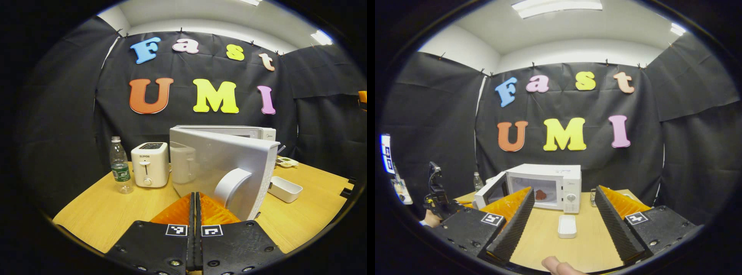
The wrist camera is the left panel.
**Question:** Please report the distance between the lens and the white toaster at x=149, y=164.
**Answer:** 15.2in

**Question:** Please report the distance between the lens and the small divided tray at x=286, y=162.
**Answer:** 20.2in

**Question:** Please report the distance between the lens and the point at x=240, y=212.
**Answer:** 4.5in

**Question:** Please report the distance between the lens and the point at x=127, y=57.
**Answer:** 27.1in

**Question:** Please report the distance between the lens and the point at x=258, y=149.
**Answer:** 4.1in

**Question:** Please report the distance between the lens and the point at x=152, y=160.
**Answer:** 15.2in

